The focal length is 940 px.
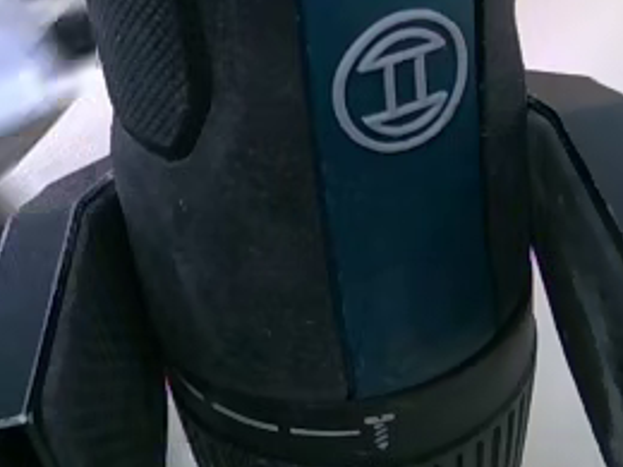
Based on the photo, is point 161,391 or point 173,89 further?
point 161,391

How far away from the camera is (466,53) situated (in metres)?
0.070

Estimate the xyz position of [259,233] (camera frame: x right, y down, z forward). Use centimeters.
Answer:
(-0.4, 0.0, 7.2)

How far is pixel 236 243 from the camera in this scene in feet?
0.240

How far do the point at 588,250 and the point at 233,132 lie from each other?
28 mm

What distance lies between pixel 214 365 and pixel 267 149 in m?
0.023

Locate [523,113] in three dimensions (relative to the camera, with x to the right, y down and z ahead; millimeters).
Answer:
(18, -10, 81)

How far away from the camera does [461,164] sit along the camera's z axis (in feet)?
0.244

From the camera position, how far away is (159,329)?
0.283 feet

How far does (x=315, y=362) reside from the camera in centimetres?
8.0

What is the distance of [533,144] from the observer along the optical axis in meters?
0.083

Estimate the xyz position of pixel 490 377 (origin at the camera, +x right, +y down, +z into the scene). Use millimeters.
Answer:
(16, 12, 87)

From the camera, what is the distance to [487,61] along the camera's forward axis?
0.072 meters

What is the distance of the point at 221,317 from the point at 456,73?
0.090 ft

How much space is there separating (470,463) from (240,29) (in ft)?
0.158

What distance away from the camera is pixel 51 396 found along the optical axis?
6.5 centimetres

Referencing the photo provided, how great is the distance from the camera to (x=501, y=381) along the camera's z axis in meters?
0.089

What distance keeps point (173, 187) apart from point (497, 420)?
39 mm

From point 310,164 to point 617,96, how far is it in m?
0.033
